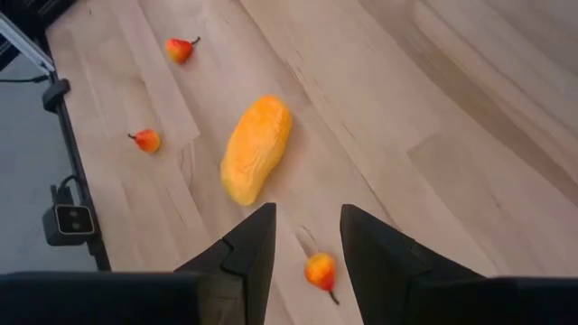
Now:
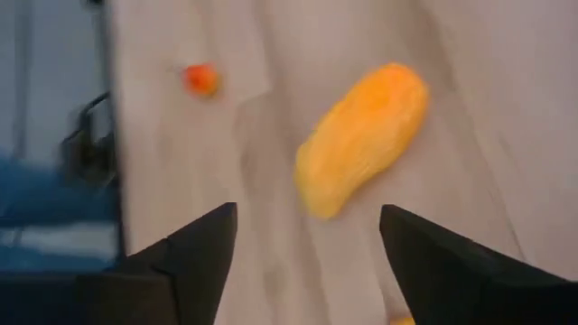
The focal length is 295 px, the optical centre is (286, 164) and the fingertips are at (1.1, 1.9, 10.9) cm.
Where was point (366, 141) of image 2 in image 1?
[257, 145]
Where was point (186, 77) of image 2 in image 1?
[136, 141]
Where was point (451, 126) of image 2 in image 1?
[313, 125]
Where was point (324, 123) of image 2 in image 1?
[230, 142]
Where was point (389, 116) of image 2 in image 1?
[267, 127]
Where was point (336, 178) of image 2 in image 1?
[246, 174]
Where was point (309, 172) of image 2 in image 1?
[230, 177]
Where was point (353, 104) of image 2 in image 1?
[244, 125]
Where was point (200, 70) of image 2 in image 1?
[145, 133]
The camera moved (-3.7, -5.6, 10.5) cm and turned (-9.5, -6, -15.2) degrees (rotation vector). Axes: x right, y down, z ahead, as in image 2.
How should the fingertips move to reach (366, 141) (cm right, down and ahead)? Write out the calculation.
In image 1: (257, 145)
Lens distortion: small
With the camera's turn undone = (257, 145) rotated by (9.5, 6, 15.2) degrees = (300, 93)
Disparity in x = 300 − 366 = -66 px
Pixels from centre = 300 − 286 = 14 px
Depth = (focal length × move right − pixels from centre × move ahead) ÷ disparity = (295 × (-3.7) − 14 × 10.5) ÷ (-66) = (-1091.5 − 147) ÷ (-66) = -1238.5 ÷ (-66) = 18.8 cm
Right of the camera = (x − centre x) × depth ÷ focal length = (366 − 286) × 18.8 ÷ 295 = 5.1 cm
Down from the camera = (y − centre y) × depth ÷ focal length = (141 − 164) × 18.8 ÷ 295 = -1.5 cm
Offset = (right, down, depth) − fingertips = (5.1, -1.5, 18.8) − (1.1, 1.9, 10.9) = (4.0, -3.4, 7.9) cm
Would closing now pinch that exact spot? no
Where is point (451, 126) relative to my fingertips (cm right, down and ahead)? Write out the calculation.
In image 1: (313, 125)
Lens distortion: small
With the camera's turn undone = (313, 125) rotated by (9.5, 6, 15.2) degrees = (362, 86)
Disparity in x = 362 − 451 = -89 px
Pixels from centre = 362 − 286 = 76 px
Depth = (focal length × move right − pixels from centre × move ahead) ÷ disparity = (295 × (-3.7) − 76 × 10.5) ÷ (-89) = (-1091.5 − 798) ÷ (-89) = -1889.5 ÷ (-89) = 21.2 cm
Right of the camera = (x − centre x) × depth ÷ focal length = (451 − 286) × 21.2 ÷ 295 = 11.9 cm
Down from the camera = (y − centre y) × depth ÷ focal length = (126 − 164) × 21.2 ÷ 295 = -2.7 cm
Offset = (right, down, depth) − fingertips = (11.9, -2.7, 21.2) − (1.1, 1.9, 10.9) = (10.8, -4.6, 10.3) cm
Would closing now pinch that exact spot? no
